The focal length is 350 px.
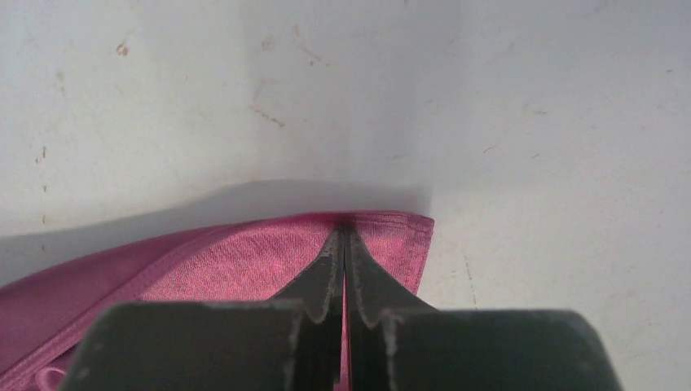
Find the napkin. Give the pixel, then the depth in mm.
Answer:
(237, 264), 151 mm

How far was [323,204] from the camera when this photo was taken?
0.149 metres

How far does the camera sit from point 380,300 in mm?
77

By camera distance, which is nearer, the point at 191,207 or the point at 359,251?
the point at 359,251

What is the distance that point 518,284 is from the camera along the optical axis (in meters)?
0.160

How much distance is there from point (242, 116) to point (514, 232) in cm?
12.4

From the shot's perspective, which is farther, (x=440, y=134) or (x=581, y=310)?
(x=581, y=310)

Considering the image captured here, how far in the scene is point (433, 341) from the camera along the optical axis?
0.031 metres

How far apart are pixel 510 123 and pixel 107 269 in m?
0.179

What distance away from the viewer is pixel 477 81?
0.131 m

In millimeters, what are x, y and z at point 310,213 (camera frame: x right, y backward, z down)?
(-16, -149, 8)

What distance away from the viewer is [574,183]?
0.471 feet

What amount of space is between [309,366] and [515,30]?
13.2 centimetres

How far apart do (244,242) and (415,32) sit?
0.347 ft

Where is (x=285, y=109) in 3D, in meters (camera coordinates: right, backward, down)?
(-0.024, -0.136, -0.033)

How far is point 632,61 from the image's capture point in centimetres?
12.8

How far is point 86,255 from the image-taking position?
15.5 cm

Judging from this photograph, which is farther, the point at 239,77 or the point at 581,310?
the point at 581,310
